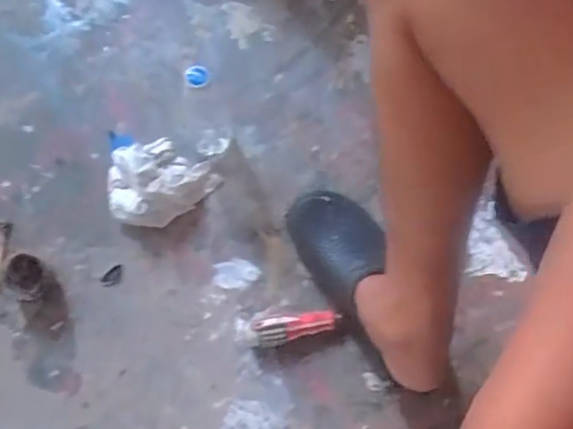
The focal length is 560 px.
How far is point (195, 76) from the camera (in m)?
0.637
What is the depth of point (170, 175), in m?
0.710
